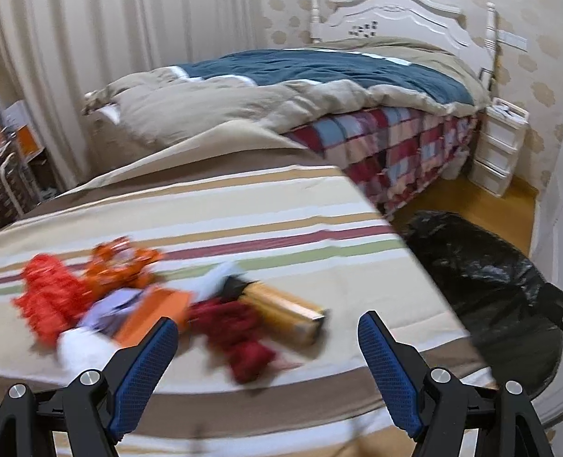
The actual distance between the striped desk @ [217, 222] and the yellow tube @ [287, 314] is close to one hundred thirty-two millimetres.
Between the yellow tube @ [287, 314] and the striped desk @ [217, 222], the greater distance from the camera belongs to the striped desk.
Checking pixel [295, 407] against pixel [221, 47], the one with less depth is pixel [295, 407].
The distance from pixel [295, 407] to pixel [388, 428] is fifty-three millimetres.
